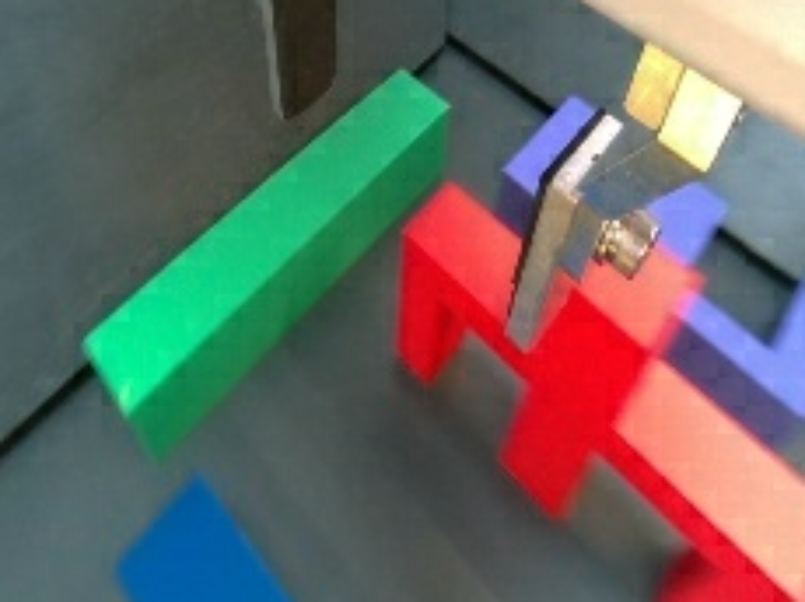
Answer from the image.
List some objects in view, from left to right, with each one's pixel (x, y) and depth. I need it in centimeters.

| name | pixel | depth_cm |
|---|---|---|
| green rectangular block | [194, 330] | 23.1 |
| blue rectangular block | [523, 173] | 28.4 |
| yellow block | [701, 113] | 8.9 |

